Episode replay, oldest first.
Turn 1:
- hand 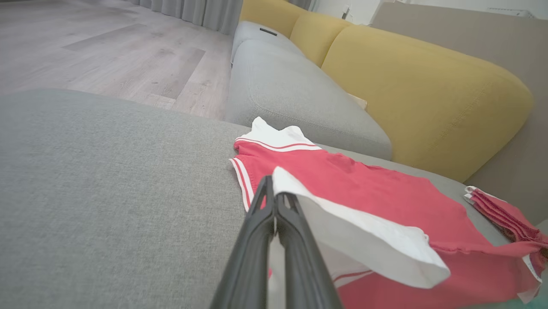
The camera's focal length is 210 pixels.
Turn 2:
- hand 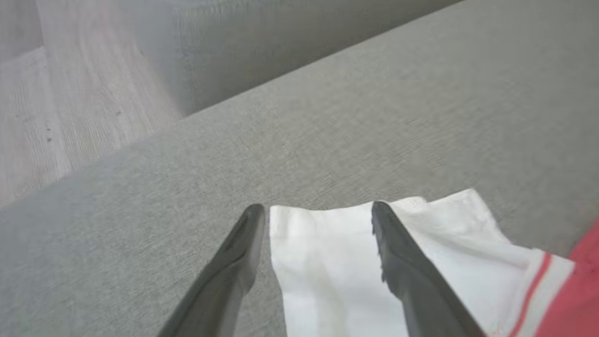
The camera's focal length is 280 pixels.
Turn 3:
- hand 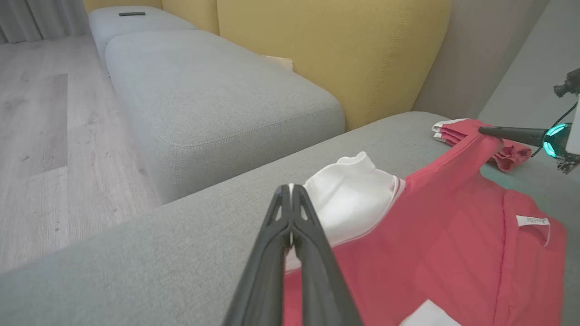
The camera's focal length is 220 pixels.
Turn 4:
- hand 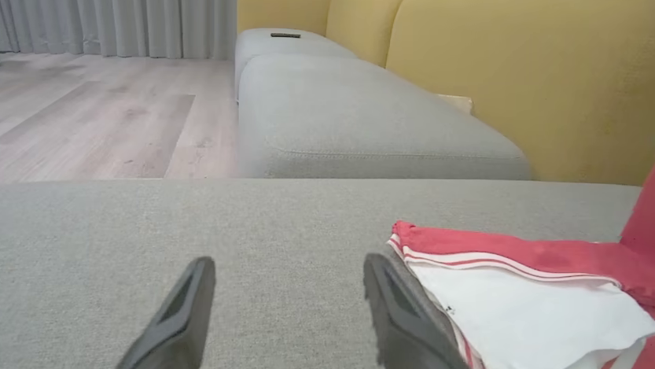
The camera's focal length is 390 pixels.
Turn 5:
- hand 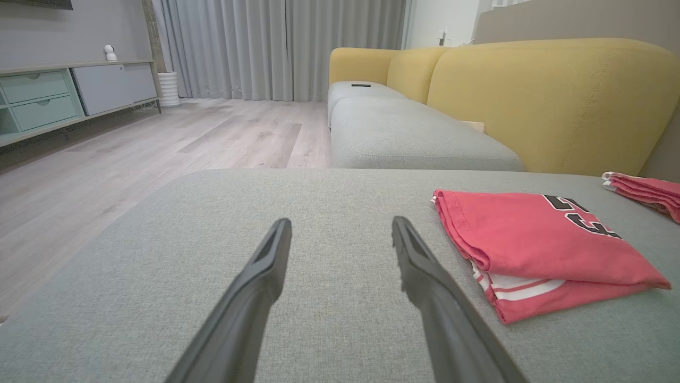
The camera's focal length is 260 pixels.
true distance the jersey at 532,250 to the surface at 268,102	3727 millimetres
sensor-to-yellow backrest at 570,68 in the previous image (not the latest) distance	797 millimetres
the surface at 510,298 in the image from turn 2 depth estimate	119 millimetres
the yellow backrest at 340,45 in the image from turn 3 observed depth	690 millimetres
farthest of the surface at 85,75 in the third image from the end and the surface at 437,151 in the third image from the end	the surface at 85,75 in the third image from the end
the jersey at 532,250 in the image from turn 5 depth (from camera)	257 millimetres
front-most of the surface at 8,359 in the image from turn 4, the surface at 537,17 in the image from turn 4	the surface at 8,359 in the image from turn 4
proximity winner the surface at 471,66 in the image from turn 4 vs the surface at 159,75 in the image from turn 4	the surface at 471,66 in the image from turn 4
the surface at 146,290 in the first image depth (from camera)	141 millimetres
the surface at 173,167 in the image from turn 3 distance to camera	460 millimetres
